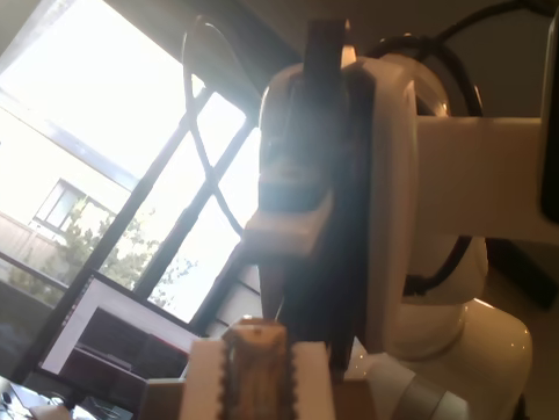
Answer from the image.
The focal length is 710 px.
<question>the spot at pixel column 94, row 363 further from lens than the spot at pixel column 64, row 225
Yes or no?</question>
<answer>no</answer>
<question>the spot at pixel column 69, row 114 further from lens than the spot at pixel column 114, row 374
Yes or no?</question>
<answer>yes</answer>
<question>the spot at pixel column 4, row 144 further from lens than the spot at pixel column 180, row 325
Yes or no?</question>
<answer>yes</answer>
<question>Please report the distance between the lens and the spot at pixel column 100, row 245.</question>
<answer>2.74 metres</answer>
